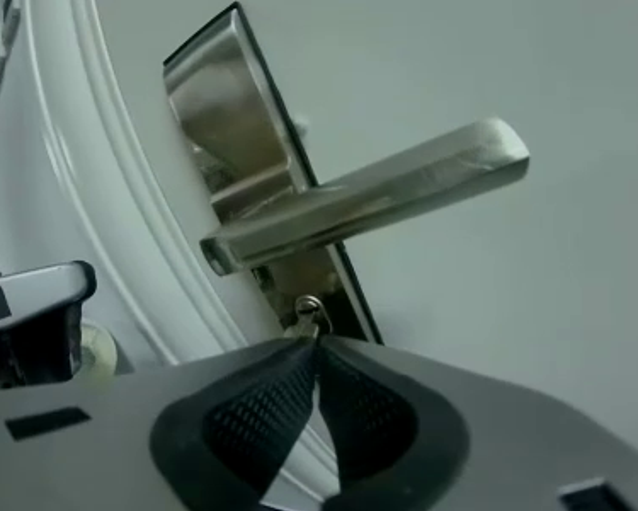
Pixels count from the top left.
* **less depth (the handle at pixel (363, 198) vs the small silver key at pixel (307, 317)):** the handle
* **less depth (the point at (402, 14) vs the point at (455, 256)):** the point at (402, 14)
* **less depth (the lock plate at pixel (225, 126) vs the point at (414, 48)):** the point at (414, 48)
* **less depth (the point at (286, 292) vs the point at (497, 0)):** the point at (497, 0)
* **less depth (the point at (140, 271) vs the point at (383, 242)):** the point at (383, 242)
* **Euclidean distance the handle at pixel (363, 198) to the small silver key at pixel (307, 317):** 12.1 centimetres
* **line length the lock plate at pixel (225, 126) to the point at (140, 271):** 17.1 centimetres
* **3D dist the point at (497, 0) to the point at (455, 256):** 14.0 centimetres
